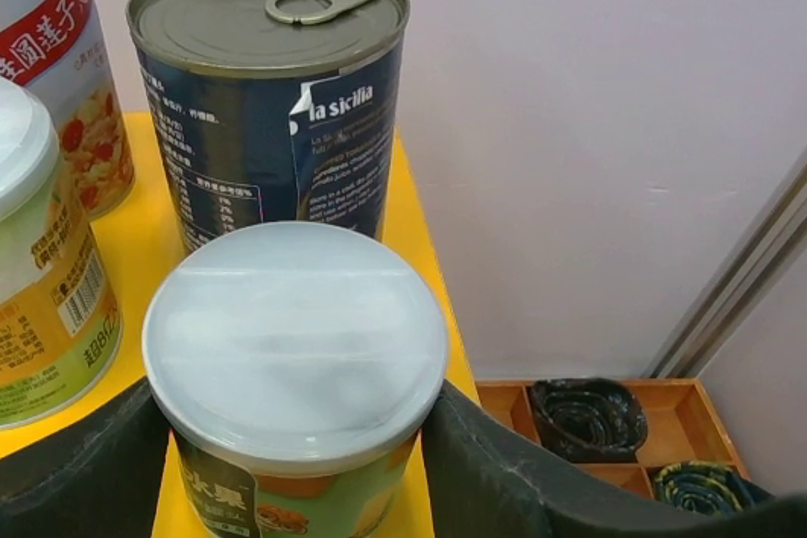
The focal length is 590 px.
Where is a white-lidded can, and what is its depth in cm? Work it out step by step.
Pixel: (294, 344)
Edges: (174, 432), (447, 342)
Apparent size = sqrt((447 - 174)^2 + (432 - 342)^2) = 287 px
Actual size: about 5.9 cm
Distance = focal length * actual size / apparent size = 590 * 5.9 / 287 = 12.1 cm
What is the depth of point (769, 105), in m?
0.396
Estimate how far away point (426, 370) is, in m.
0.120
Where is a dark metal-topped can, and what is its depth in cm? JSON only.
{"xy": [271, 55], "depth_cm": 14.1}
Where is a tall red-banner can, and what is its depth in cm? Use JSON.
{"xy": [8, 14], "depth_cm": 19.1}
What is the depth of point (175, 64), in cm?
14.0
